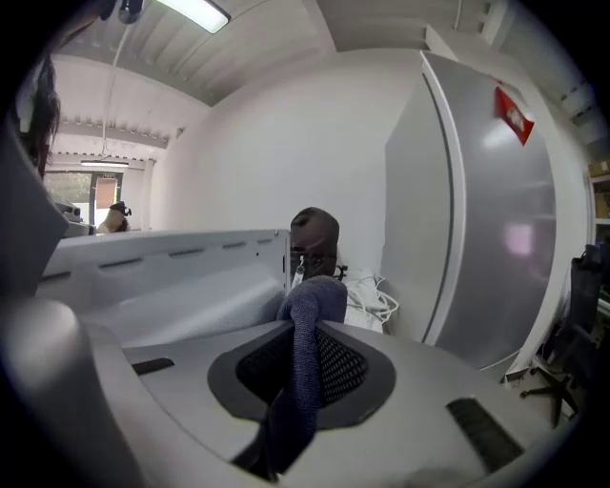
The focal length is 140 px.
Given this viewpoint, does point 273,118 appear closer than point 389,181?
No

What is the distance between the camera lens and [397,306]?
430mm

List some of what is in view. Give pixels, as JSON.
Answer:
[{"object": "vented microwave wall", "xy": [162, 276]}, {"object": "cloth", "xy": [303, 367]}]

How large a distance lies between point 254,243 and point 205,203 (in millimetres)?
1590

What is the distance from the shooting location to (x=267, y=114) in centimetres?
97.2

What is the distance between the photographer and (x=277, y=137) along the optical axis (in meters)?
0.955

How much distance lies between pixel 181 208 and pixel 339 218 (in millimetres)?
1993

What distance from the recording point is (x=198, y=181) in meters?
1.337

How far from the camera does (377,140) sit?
2.337 ft

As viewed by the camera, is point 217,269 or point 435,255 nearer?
point 217,269

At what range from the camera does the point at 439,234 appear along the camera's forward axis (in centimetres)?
25.6

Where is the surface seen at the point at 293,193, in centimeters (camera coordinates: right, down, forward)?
(-10.0, -35.9, 95.2)

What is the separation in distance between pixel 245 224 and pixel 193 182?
1.060 meters

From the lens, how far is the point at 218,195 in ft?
3.999

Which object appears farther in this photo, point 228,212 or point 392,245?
point 228,212

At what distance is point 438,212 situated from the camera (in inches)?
10.14

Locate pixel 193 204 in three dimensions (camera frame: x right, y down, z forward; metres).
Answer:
(-1.336, -0.475, 1.382)

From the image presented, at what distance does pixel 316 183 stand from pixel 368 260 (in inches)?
22.83
